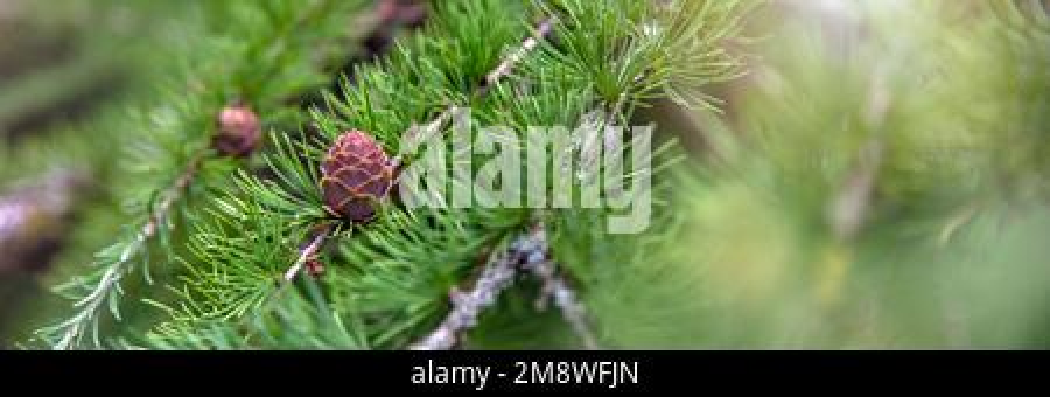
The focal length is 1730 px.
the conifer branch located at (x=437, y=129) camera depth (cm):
46.9
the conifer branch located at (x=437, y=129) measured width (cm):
0.4
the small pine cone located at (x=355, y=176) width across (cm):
1.9
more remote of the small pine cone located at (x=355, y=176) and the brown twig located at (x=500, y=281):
brown twig
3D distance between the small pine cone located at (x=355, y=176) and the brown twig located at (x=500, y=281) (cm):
9.4
